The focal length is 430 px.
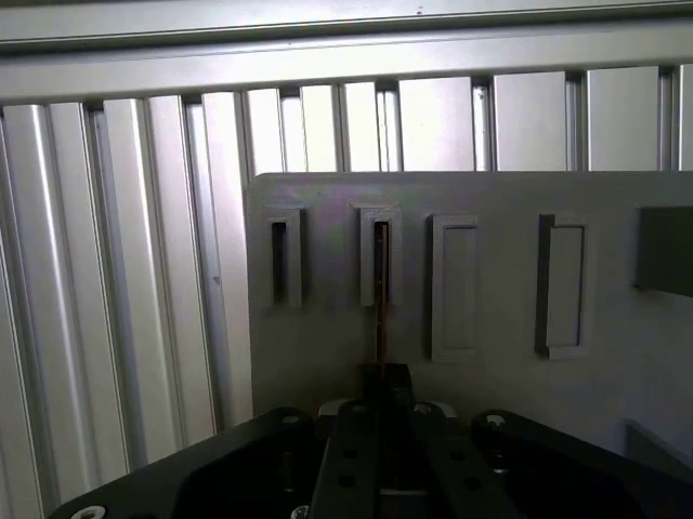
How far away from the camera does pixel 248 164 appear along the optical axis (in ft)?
0.572

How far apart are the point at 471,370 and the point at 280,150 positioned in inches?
4.69

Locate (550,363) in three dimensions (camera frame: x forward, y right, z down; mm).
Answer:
(177, 85, 42)

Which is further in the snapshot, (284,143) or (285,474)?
(284,143)

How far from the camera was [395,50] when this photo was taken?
17.1 cm

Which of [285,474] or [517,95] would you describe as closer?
[285,474]

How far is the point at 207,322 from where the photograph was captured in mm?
181

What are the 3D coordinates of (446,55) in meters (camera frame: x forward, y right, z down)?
(0.172, 0.040, -0.084)

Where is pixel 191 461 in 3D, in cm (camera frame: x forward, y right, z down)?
(9.2, -3.4, 4.3)

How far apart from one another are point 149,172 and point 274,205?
0.057m

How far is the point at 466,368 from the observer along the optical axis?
176mm

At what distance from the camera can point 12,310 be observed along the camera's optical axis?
17.7 cm

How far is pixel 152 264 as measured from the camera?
0.177 metres

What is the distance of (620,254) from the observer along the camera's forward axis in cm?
17.2

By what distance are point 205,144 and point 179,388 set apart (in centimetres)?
10.4

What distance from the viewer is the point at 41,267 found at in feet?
0.579

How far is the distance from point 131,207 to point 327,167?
82mm

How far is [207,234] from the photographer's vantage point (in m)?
0.178

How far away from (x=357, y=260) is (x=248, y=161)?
6.0cm

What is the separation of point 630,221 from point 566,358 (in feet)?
0.200
